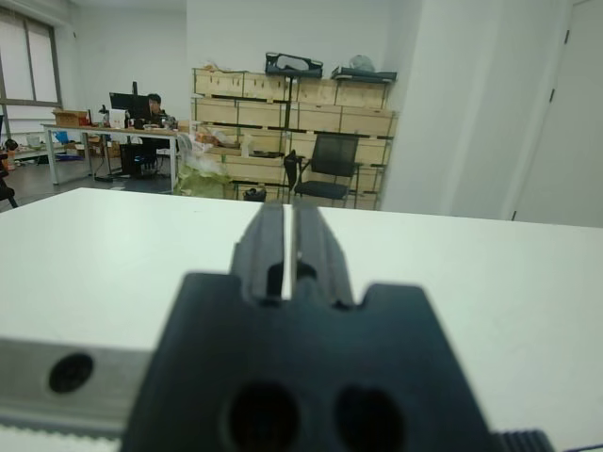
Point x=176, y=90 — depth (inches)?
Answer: The depth of point x=176, y=90 is 159.8 in.
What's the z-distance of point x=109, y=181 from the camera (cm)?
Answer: From where the picture was taken, point x=109, y=181 is about 377.1 cm away.
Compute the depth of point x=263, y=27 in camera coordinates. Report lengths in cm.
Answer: Seen from the camera, point x=263, y=27 lies at a depth of 314.1 cm.
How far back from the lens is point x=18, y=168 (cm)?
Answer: The range from the camera to point x=18, y=168 is 410.7 cm.
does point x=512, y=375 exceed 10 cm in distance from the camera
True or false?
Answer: True.
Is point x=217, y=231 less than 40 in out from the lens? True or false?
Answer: True.
